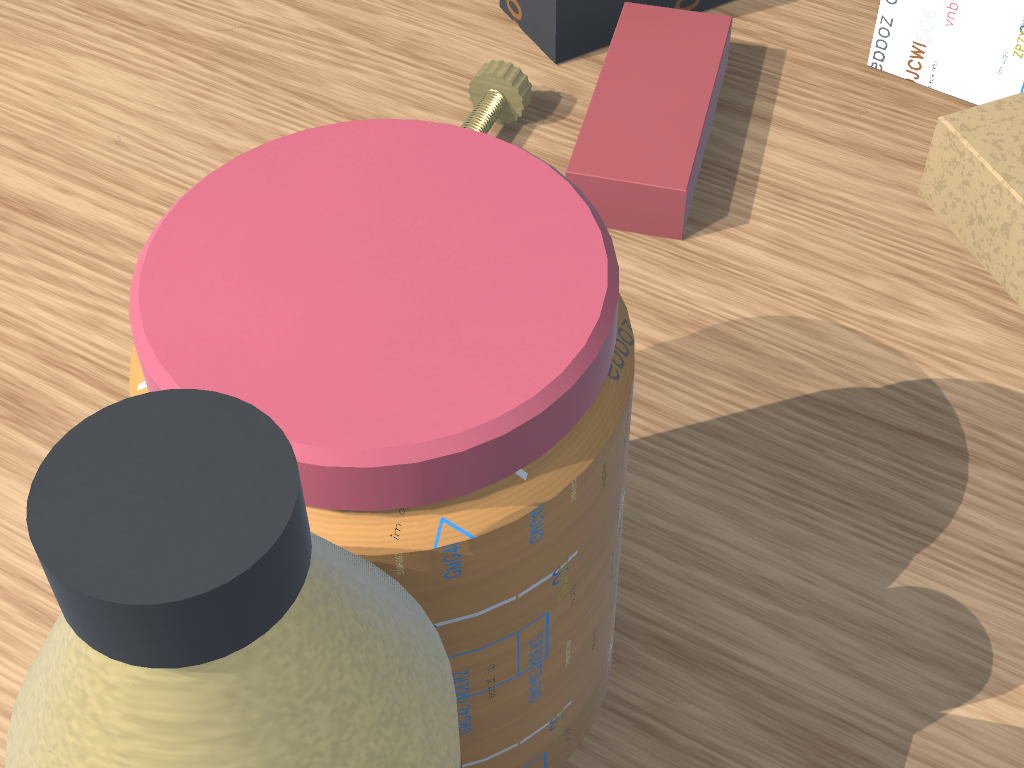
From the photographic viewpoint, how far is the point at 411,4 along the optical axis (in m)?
0.52

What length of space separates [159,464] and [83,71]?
358mm

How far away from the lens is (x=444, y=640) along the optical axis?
0.841ft

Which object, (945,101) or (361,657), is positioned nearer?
(361,657)

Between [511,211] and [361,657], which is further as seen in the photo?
[511,211]

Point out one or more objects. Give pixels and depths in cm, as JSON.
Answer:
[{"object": "jar", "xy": [425, 389], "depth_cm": 23.1}]

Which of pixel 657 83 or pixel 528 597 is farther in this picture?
pixel 657 83

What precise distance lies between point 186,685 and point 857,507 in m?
0.24

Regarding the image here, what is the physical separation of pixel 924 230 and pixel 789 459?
9.9 cm

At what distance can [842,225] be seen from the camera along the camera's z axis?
439 mm

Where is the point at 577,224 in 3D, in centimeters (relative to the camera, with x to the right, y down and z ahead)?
(1.1, -2.7, 25.5)

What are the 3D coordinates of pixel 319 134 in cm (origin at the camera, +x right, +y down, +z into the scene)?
(-3.5, -4.6, 27.2)

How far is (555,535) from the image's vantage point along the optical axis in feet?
0.82

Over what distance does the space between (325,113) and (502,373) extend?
0.865 ft

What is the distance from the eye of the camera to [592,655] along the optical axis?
30.0 centimetres

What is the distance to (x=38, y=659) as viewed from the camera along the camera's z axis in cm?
19.5

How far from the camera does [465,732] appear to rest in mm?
283

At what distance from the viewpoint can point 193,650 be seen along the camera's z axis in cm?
16.3
